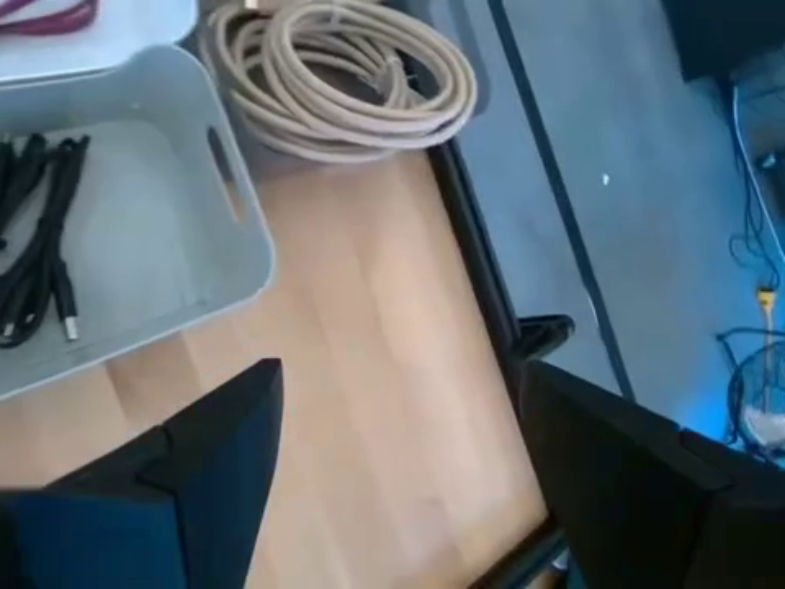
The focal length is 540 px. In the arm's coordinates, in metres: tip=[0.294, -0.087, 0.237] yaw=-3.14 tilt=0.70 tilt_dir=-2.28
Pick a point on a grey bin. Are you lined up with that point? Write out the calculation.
Grey bin: at (169, 244)
Going straight down, the gripper lands at: (172, 377)
Error right in the picture: about -0.007 m
Error up in the picture: about 0.082 m
Picture right, in the arm's axes = (cos(yaw), sin(yaw)) = (cos(-3.14), sin(-3.14)) = (-1.000, -0.002)
Picture up, in the arm's axes = (-sin(yaw), cos(yaw)) = (0.002, -1.000)
Move = error right * picture right + error up * picture up = -0.007 * (-1.000, -0.002) + 0.082 * (0.002, -1.000) = (0.007, -0.082) m
Target = tip + move = (0.294, -0.087) + (0.007, -0.082) = (0.301, -0.169) m
Length of the move = sqrt(0.007^2 + (-0.082)^2) = 0.082 m
Lined up (within 0.02 m)? 0.082 >= 0.02, so no
